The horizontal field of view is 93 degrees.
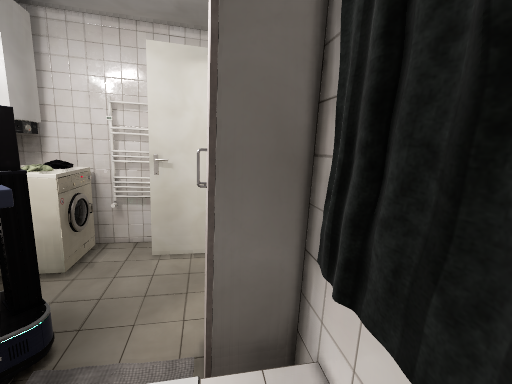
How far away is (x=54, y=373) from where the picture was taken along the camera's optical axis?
1186 mm

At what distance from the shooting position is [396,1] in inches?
11.87

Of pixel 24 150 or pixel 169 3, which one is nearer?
pixel 169 3

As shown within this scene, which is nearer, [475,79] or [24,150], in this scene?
[475,79]

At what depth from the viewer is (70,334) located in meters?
1.437

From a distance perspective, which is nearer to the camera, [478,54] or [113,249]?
[478,54]

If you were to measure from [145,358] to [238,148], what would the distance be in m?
1.302

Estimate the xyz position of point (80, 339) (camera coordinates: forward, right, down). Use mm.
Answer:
(1406, -1010, 849)

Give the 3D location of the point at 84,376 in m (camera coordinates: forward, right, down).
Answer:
(1.182, -0.830, 0.893)

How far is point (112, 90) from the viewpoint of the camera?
244.2cm

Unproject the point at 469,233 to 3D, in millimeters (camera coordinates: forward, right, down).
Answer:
(227, 198, 39)

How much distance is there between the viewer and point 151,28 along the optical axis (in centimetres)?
240.9

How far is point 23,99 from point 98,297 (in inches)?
69.80

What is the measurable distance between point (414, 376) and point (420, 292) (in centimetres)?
9.4

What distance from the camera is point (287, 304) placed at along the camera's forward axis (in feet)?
2.700

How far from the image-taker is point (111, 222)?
2679 millimetres

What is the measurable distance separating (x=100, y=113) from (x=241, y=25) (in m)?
2.410

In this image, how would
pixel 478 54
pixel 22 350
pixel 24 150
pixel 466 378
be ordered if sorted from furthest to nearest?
pixel 24 150
pixel 22 350
pixel 466 378
pixel 478 54

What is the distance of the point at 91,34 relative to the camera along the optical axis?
2.319 meters

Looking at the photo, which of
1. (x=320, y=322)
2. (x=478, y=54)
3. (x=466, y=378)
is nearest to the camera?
(x=478, y=54)

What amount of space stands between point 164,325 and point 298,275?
3.859ft

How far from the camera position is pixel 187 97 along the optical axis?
225.5 centimetres

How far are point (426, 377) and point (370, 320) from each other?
0.088 metres
